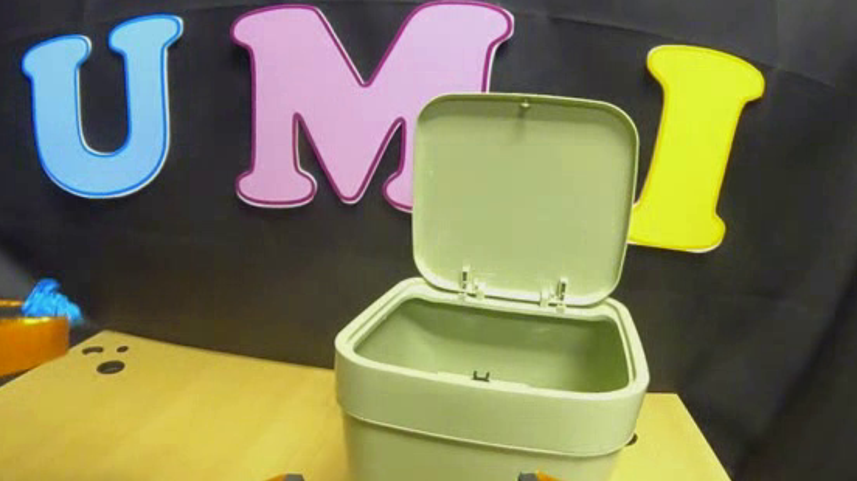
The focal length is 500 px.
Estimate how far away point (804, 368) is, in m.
0.60
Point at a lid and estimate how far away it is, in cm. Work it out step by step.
Position in the image: (519, 154)
Opposite edges: (413, 188), (631, 205)
Size in the image = √((631 - 413)² + (205 - 188)²) = 219 px
Actual size ≈ 19.8 cm
Distance = focal length × actual size / size in the image = 500 × 19.8 / 219 = 45.2 cm
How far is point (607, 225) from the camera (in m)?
0.41
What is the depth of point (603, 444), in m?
0.26
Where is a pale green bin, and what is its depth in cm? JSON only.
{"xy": [492, 363], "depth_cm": 49.7}
